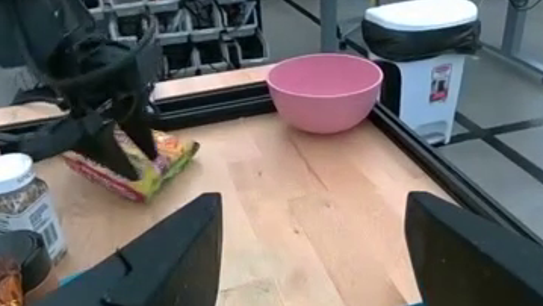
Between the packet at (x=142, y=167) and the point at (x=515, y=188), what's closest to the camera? The nearer one is the packet at (x=142, y=167).
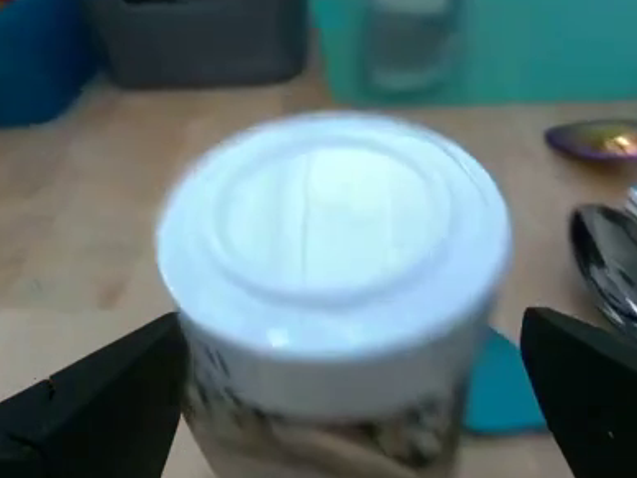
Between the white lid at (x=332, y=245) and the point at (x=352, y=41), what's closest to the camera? The nearer one is the white lid at (x=332, y=245).
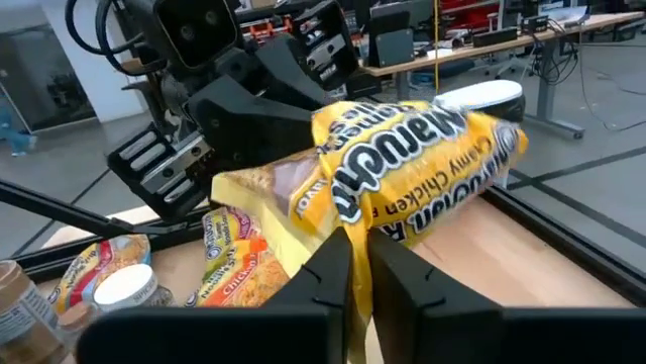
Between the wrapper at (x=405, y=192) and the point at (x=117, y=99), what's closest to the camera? The nearer one is the wrapper at (x=405, y=192).
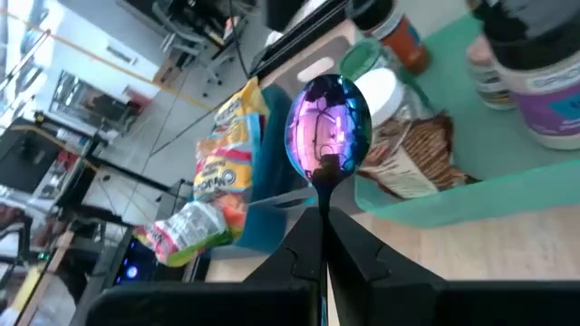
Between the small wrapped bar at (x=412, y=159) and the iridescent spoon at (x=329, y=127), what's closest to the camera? The nearer one is the iridescent spoon.
